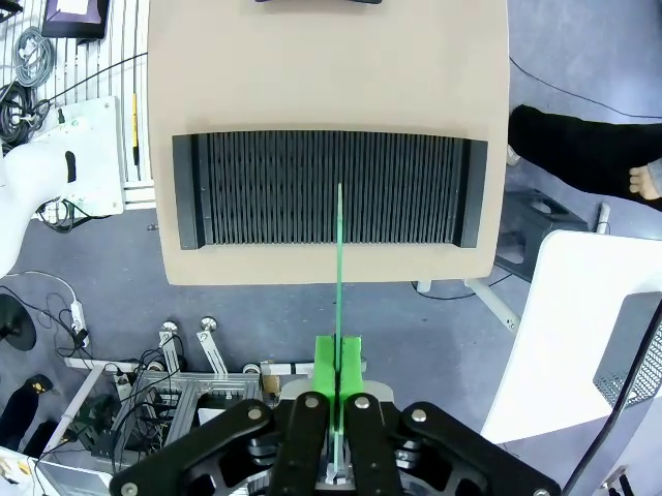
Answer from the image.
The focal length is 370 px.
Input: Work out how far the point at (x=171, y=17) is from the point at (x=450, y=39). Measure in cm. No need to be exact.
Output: 46
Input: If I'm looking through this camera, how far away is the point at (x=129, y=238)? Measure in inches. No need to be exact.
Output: 60
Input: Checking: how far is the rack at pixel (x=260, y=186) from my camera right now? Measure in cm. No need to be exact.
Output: 56
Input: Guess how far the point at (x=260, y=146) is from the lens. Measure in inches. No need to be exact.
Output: 21
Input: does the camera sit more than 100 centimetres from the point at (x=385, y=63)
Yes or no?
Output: no
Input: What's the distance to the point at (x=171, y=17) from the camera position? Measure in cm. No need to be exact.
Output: 47
